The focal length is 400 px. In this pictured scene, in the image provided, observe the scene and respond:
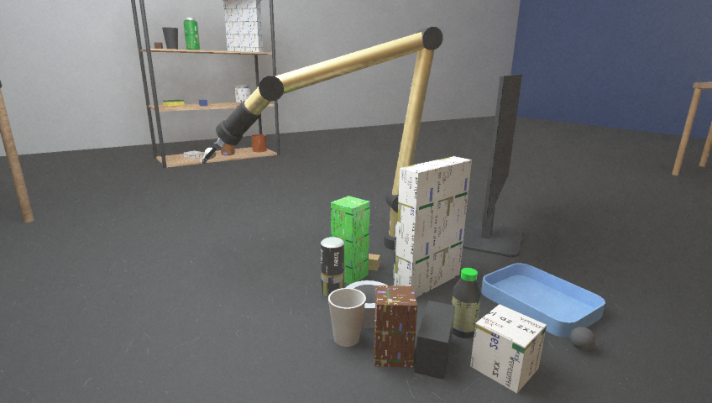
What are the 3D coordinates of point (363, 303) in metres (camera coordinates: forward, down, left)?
(0.752, 0.190, -0.015)

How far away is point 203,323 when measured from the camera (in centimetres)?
83.4

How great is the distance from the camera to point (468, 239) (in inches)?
48.72

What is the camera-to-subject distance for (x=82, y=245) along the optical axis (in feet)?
3.88

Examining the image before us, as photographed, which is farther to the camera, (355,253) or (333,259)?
(355,253)

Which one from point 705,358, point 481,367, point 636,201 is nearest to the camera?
point 481,367

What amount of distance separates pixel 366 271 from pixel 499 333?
42.1 cm

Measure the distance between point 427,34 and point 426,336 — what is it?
729 mm

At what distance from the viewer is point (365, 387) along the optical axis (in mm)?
674

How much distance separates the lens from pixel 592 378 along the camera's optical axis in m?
0.70

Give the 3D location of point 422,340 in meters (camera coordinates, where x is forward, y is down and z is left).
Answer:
(0.683, 0.236, -0.113)

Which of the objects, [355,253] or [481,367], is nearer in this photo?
[481,367]

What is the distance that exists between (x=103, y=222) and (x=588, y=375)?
1.43m

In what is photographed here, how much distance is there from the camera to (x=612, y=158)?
97.18 inches

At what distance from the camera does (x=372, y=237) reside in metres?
1.27

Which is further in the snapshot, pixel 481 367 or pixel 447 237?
pixel 447 237

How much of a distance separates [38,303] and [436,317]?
868 millimetres

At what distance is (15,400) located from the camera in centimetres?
63.9

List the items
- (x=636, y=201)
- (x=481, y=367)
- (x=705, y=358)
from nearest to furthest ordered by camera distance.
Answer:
(x=481, y=367)
(x=705, y=358)
(x=636, y=201)

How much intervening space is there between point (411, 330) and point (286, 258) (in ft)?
1.71

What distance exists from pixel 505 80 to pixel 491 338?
0.55 metres

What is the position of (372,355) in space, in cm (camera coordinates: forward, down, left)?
(74.9, 28.6, -3.0)

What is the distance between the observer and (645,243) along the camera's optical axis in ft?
4.12
